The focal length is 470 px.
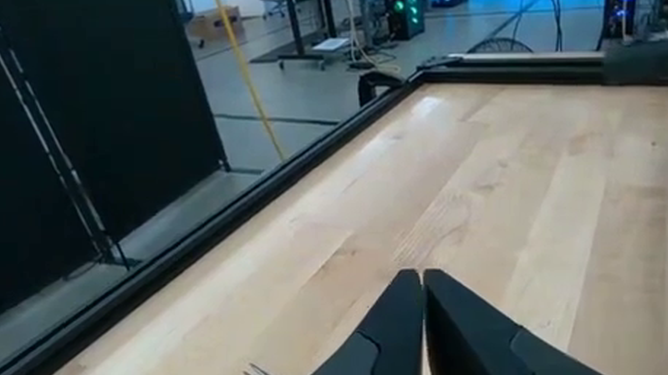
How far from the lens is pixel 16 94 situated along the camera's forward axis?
5.782 feet

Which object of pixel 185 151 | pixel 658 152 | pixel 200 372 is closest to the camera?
pixel 200 372

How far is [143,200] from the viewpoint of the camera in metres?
2.14

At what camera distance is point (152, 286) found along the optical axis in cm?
38.0

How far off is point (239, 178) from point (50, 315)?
96.5cm

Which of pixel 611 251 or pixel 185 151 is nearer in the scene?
pixel 611 251

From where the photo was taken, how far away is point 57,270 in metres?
1.92

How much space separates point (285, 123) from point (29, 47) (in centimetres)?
136.5

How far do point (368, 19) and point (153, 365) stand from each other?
12.381ft

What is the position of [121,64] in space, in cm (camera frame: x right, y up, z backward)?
(-87.2, 50.5, -203.4)

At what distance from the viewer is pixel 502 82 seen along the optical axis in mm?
677

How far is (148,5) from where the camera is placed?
83.60 inches

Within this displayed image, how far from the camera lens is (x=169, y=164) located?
2.24 m

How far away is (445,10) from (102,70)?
356.1 centimetres

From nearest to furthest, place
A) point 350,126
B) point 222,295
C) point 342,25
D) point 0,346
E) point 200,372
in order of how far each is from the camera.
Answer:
point 200,372, point 222,295, point 350,126, point 0,346, point 342,25

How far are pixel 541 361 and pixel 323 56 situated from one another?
3.99 m

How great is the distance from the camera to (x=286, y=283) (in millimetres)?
358

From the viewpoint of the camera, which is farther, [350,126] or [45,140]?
[45,140]

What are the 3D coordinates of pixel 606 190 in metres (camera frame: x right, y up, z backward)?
(0.232, -0.002, -0.384)

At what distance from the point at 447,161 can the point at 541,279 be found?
202 millimetres

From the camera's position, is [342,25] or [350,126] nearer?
[350,126]

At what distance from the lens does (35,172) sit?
182.9cm

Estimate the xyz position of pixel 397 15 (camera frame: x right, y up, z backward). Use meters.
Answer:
(0.527, 1.410, -3.881)
